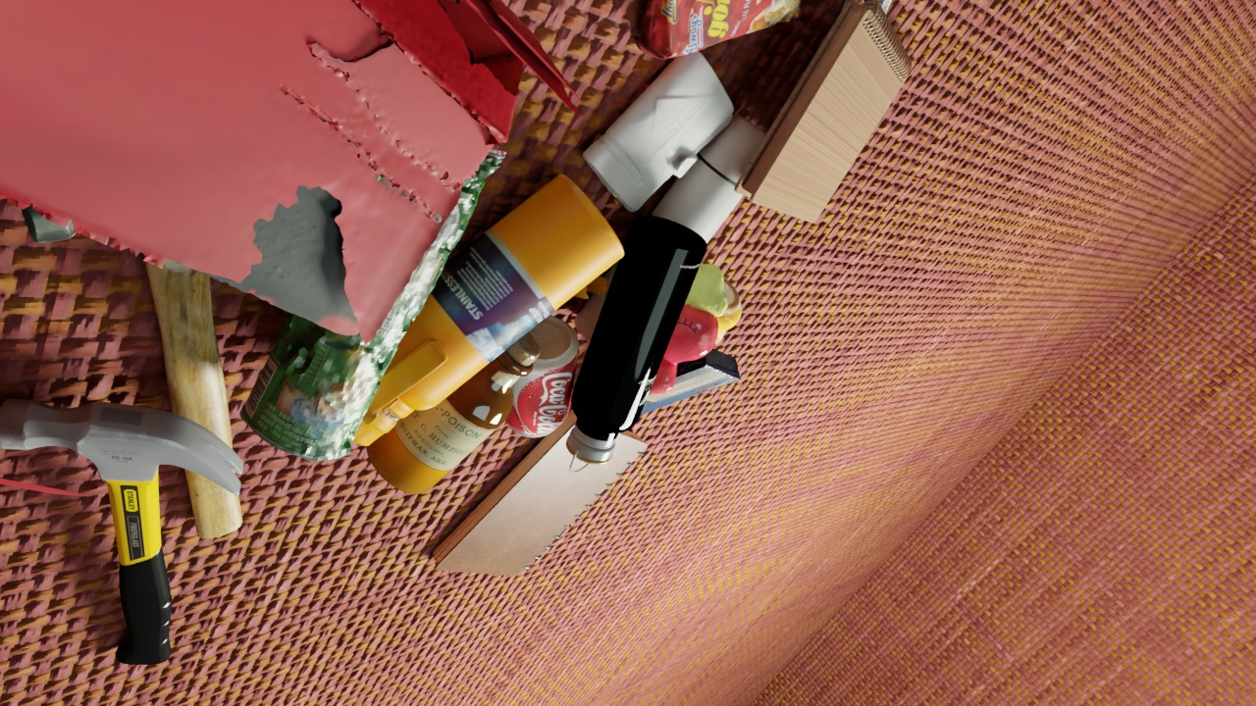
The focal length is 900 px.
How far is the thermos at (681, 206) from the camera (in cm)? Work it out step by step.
Edge pixels: (758, 130), (586, 337)
Real size across the line of sight ≈ 22.6 cm
Size in the image = √((758 − 586)² + (337 − 130)²) = 269 px
Depth = focal length × real size / size in the image = 900 × 22.6 / 269 = 75.6 cm
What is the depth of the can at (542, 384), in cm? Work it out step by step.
Edge pixels: (555, 317), (533, 437)
Real size across the line of sight ≈ 10.5 cm
Size in the image = √((555 − 533)² + (437 − 317)²) = 122 px
Depth = focal length × real size / size in the image = 900 × 10.5 / 122 = 77.5 cm
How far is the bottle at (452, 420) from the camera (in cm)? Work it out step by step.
Edge pixels: (380, 475), (539, 346)
Real size across the line of sight ≈ 16.1 cm
Size in the image = √((539 − 380)² + (475 − 346)²) = 205 px
Depth = focal length × real size / size in the image = 900 × 16.1 / 205 = 70.7 cm
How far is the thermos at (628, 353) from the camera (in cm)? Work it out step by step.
Edge pixels: (677, 222), (581, 460)
Real size across the line of sight ≈ 21.2 cm
Size in the image = √((677 − 581)² + (460 − 222)²) = 257 px
Depth = focal length × real size / size in the image = 900 × 21.2 / 257 = 74.2 cm
